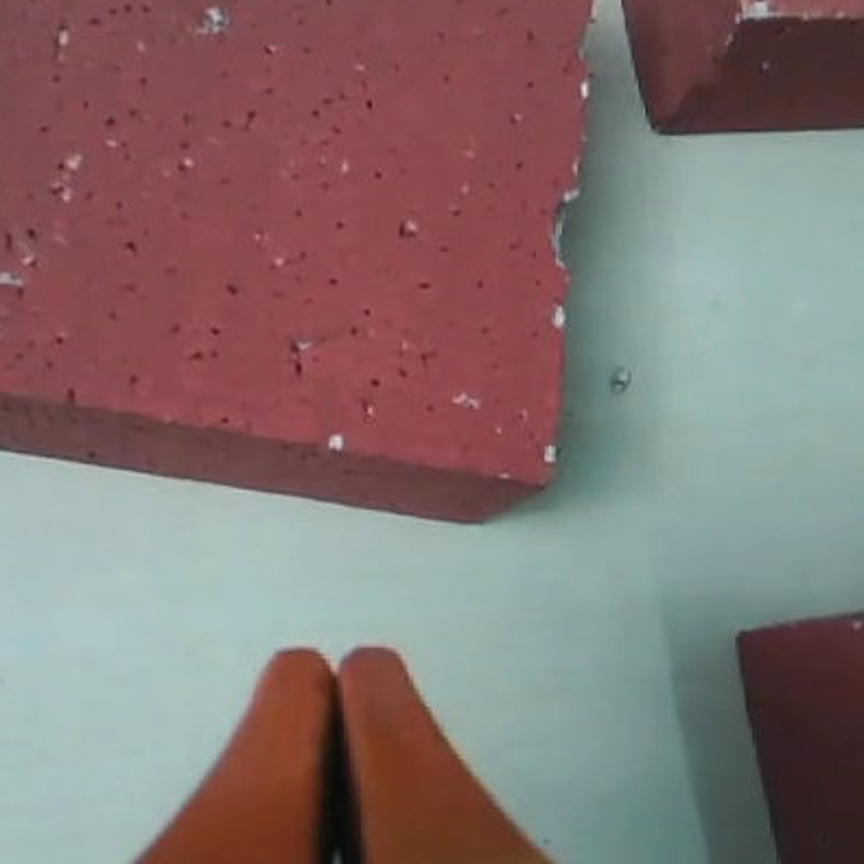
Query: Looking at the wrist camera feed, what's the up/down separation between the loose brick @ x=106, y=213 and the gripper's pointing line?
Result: up 4.3 centimeters
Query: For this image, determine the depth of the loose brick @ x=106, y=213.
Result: ~19.8 centimeters
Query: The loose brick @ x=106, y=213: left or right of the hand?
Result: left
